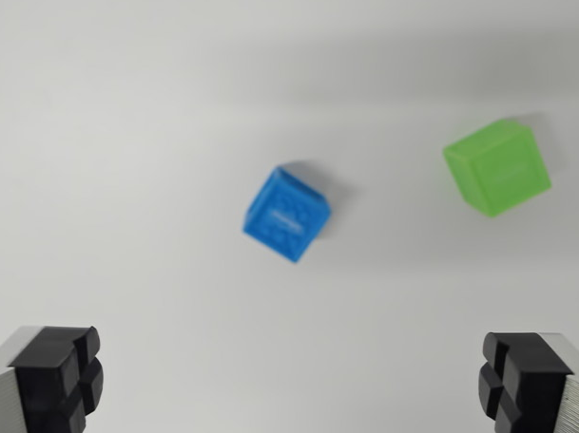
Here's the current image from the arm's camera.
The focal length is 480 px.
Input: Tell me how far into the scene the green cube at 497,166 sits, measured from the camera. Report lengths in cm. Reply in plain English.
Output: The camera is separated from the green cube at 497,166 by 37.4 cm.
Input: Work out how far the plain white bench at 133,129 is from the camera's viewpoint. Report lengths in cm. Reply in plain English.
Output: The depth of the plain white bench at 133,129 is 41.6 cm.
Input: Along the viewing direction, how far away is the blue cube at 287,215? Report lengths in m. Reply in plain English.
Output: From the lens, the blue cube at 287,215 is about 0.387 m away.
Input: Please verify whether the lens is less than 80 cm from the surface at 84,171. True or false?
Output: True.
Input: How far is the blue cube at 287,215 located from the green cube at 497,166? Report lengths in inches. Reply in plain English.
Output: The blue cube at 287,215 and the green cube at 497,166 sit about 6.7 in from each other.
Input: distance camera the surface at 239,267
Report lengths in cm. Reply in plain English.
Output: The surface at 239,267 lies at roughly 45.2 cm from the camera.
